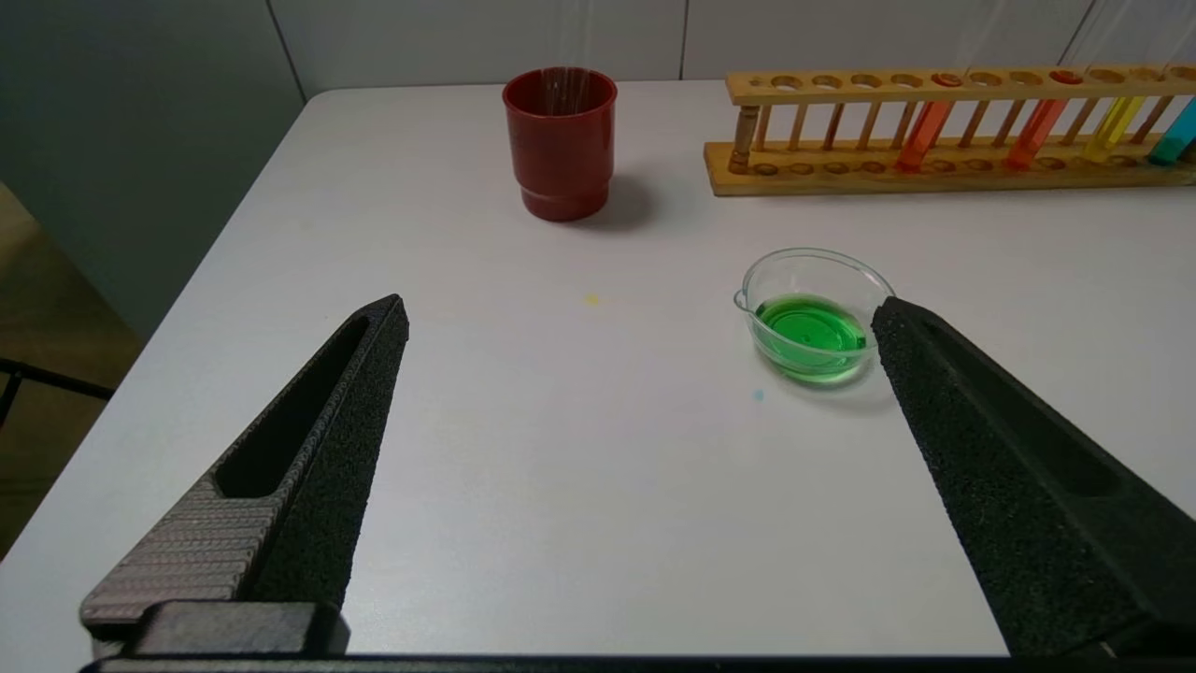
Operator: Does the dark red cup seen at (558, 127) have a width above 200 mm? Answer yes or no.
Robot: No.
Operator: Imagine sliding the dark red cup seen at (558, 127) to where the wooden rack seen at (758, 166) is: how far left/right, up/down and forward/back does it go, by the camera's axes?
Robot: Right by 159 mm, down by 2 mm and forward by 89 mm.
